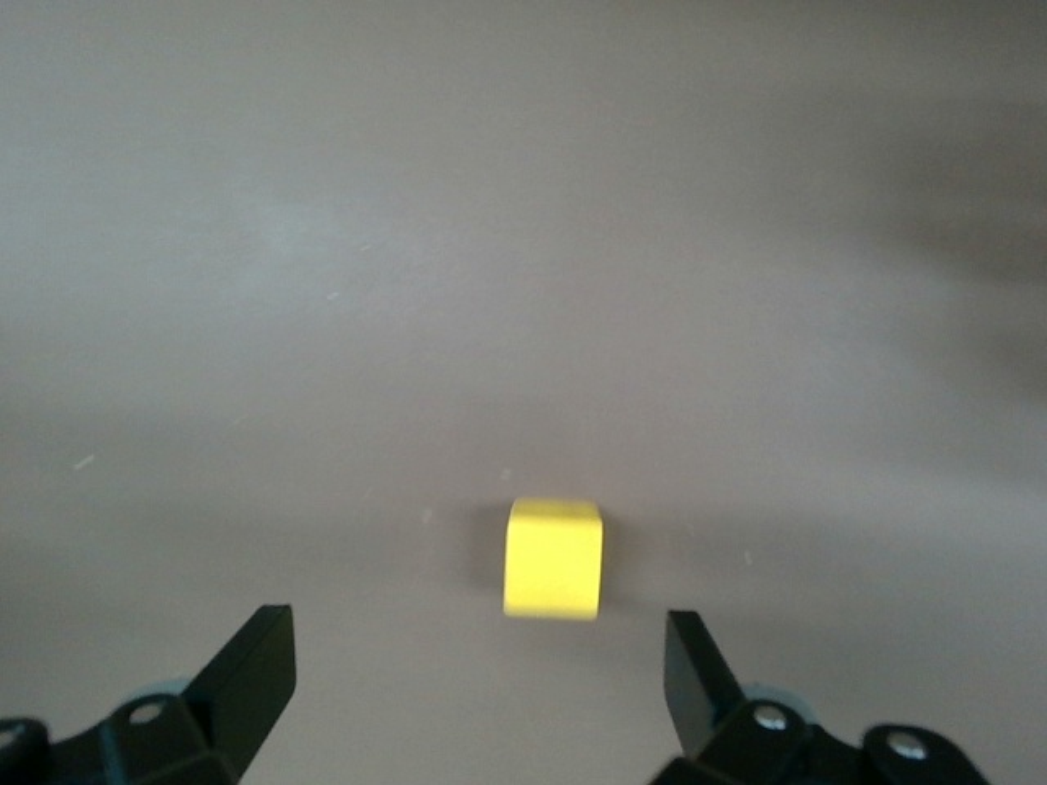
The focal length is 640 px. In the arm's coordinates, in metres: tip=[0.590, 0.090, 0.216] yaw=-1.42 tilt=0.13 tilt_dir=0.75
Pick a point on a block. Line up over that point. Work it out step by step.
Block: pixel (553, 535)
Spot straight below the gripper: (532, 490)
Offset right in the image ~ 0.014 m
Offset up in the image ~ -0.015 m
Image right, in the arm's axes = (cos(yaw), sin(yaw)) = (cos(-1.42), sin(-1.42)) = (0.150, -0.989)
Image up, in the arm's axes = (-sin(yaw), cos(yaw)) = (0.989, 0.150)
Move = offset right * image right + offset up * image up = 0.014 * (0.150, -0.989) + (-0.015) * (0.989, 0.150) = (-0.013, -0.016) m
Goal = tip + move = (0.590, 0.090) + (-0.013, -0.016) = (0.577, 0.074) m
Distance to move = sqrt((-0.013)**2 + (-0.016)**2) = 0.021 m
Lined up before moving (within 0.02 m)? 0.021 >= 0.02, so no
